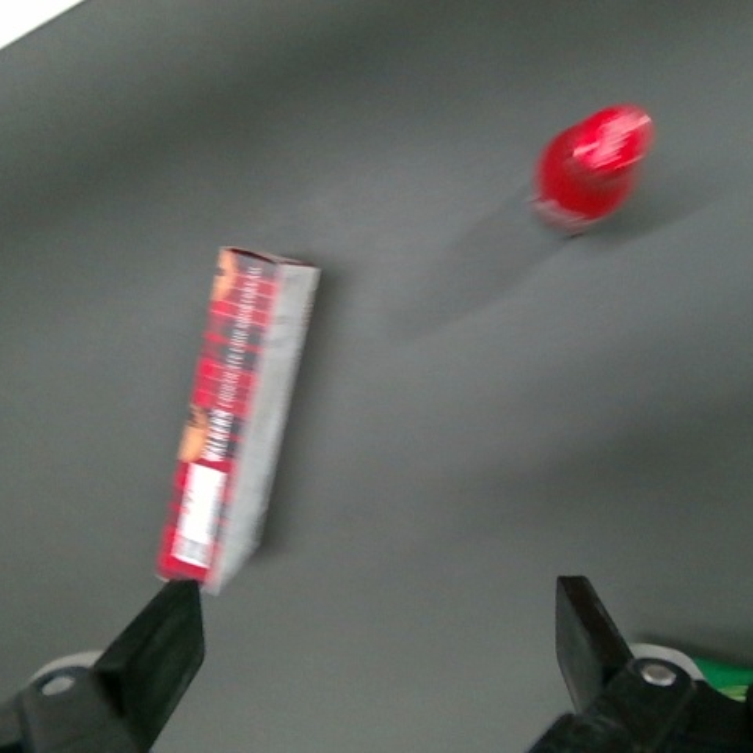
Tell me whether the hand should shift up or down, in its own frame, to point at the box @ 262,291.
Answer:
Up.
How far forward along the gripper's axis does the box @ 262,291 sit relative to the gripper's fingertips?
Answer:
Approximately 21.9 cm.
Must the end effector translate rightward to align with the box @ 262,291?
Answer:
No.
